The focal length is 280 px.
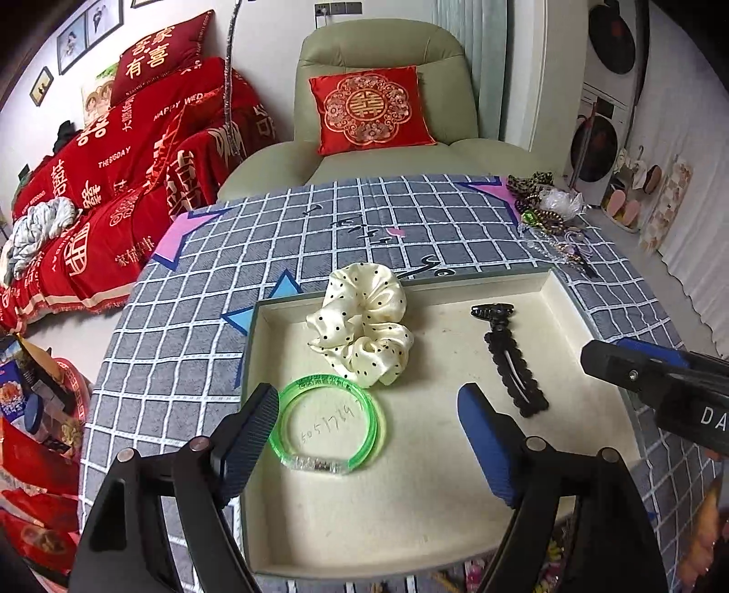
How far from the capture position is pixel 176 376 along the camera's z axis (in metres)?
0.218

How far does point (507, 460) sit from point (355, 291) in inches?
6.34

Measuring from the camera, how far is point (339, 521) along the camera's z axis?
5.70 inches

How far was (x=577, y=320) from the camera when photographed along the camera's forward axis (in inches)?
8.21

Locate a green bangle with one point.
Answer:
(331, 424)

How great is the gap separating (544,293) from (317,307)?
232 mm

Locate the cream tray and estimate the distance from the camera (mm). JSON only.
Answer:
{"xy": [568, 335], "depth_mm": 222}

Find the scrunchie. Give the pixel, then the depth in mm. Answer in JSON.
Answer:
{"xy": [362, 331], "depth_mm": 197}

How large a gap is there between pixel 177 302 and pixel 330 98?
2.998ft

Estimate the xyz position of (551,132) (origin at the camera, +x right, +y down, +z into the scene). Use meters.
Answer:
(0.787, -0.773, 0.829)

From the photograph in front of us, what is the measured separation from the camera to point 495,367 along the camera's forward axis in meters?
0.210

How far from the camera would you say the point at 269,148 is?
0.751 m

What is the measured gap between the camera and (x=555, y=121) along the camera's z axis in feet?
2.573

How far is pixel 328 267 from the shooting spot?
0.981 ft

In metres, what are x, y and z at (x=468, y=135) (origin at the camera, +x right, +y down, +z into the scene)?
(0.419, -0.732, 0.947)

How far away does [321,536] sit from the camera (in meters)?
0.138

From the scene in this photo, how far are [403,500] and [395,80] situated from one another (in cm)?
115.0

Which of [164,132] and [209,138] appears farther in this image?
[164,132]

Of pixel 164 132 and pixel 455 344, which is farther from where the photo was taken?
pixel 164 132

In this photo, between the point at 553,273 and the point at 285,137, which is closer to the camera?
the point at 553,273
